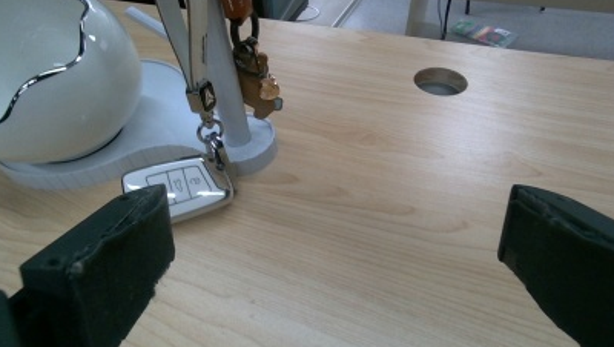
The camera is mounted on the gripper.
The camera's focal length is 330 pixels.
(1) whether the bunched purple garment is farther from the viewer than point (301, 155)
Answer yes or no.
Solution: No bunched purple garment visible.
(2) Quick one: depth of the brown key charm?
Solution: 0.231 m.
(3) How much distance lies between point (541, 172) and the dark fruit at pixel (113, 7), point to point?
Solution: Dark fruit not found.
